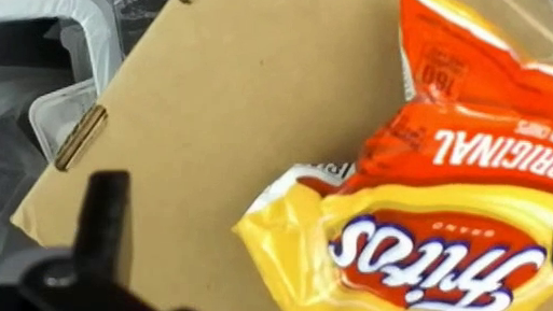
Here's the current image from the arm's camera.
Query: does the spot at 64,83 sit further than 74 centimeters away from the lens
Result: yes
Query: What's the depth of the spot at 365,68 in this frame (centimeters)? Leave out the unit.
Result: 30.0
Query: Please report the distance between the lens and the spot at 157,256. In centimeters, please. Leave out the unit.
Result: 34.9
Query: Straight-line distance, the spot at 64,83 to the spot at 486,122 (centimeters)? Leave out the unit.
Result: 89.8
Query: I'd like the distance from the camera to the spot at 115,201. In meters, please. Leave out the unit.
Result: 0.140
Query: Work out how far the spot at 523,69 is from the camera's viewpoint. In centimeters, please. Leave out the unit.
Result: 26.9
